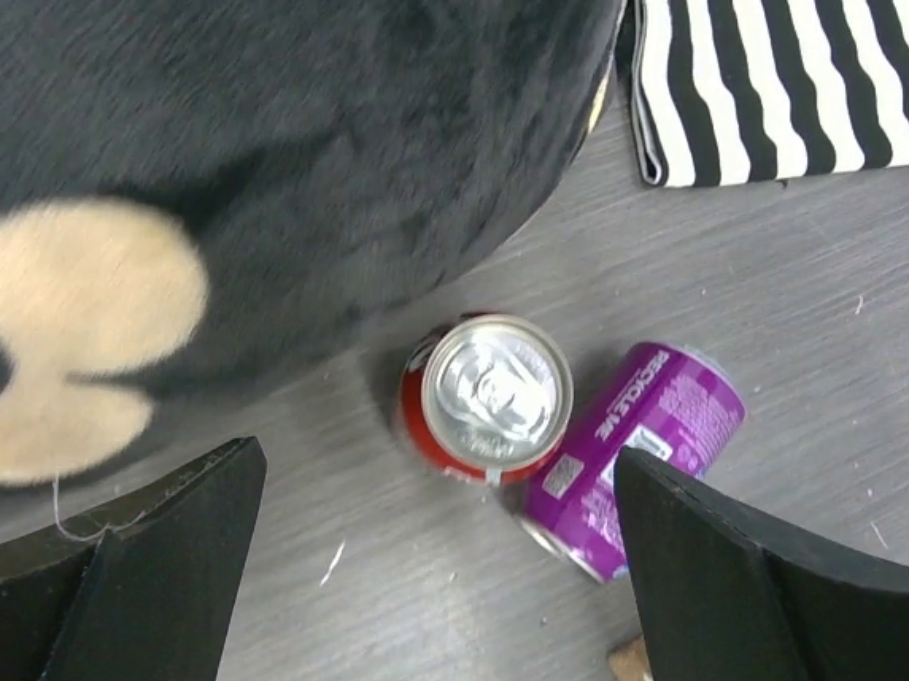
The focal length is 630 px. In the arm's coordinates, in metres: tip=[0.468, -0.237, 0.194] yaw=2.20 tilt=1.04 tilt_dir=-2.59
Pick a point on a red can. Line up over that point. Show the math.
Red can: at (487, 397)
Where the gripper would land: (394, 467)
Error right in the picture ≈ 0.025 m
Error up in the picture ≈ 0.023 m
Picture right, in the arm's axes = (cos(yaw), sin(yaw)) = (cos(2.20), sin(2.20)) = (-0.589, 0.808)
Picture up, in the arm's axes = (-sin(yaw), cos(yaw)) = (-0.808, -0.589)
Move = error right × picture right + error up × picture up = 0.025 × (-0.589, 0.808) + 0.023 × (-0.808, -0.589) = (-0.033, 0.007) m
Target = tip + move = (0.468, -0.237) + (-0.033, 0.007) = (0.435, -0.230) m
Length of the move = √((-0.033)² + 0.007²) = 0.034 m
Lined up before moving (within 0.02 m)? 0.034 ≥ 0.02, so no
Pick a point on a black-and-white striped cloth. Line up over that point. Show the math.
Black-and-white striped cloth: at (796, 80)
Where the gripper would land: (394, 467)
Error right in the picture ≈ 0.235 m
Error up in the picture ≈ 0.236 m
Picture right, in the arm's axes = (cos(yaw), sin(yaw)) = (cos(2.20), sin(2.20)) = (-0.589, 0.808)
Picture up, in the arm's axes = (-sin(yaw), cos(yaw)) = (-0.808, -0.589)
Move = error right × picture right + error up × picture up = 0.235 × (-0.589, 0.808) + 0.236 × (-0.808, -0.589) = (-0.329, 0.051) m
Target = tip + move = (0.468, -0.237) + (-0.329, 0.051) = (0.139, -0.186) m
Length of the move = √((-0.329)² + 0.051²) = 0.333 m
Lined up before moving (within 0.02 m)? 0.333 ≥ 0.02, so no
